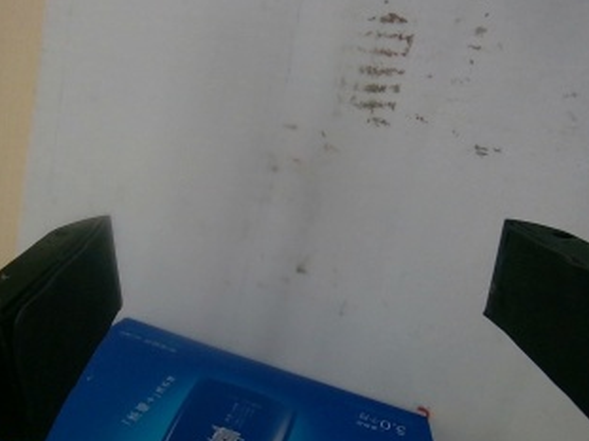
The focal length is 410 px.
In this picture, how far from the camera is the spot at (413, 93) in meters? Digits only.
0.277

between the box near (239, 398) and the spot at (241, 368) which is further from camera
spot at (241, 368)

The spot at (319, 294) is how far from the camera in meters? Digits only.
0.304

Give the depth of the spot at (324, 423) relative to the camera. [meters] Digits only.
0.261

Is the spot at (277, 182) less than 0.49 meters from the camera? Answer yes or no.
Yes.

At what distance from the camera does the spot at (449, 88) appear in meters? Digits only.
0.274

